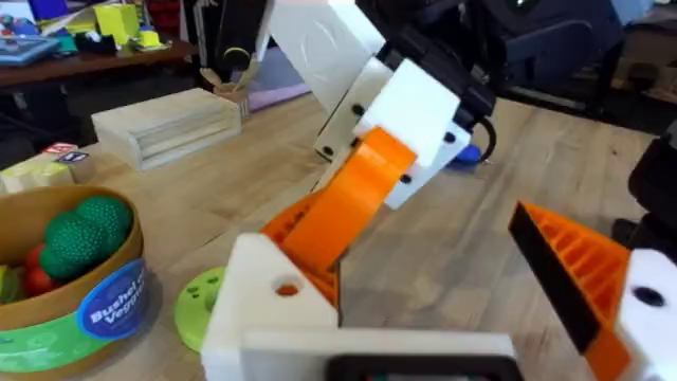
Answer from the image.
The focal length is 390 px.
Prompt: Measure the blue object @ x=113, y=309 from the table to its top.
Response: 8.3 centimetres

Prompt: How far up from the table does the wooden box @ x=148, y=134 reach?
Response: 5.1 centimetres

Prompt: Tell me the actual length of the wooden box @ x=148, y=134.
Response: 20.9 centimetres

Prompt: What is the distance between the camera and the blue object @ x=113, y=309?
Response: 27.9 centimetres

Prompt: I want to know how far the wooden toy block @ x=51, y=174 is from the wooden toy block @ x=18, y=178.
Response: 3.5 centimetres

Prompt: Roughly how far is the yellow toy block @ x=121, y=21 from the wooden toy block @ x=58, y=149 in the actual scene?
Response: 113.6 centimetres

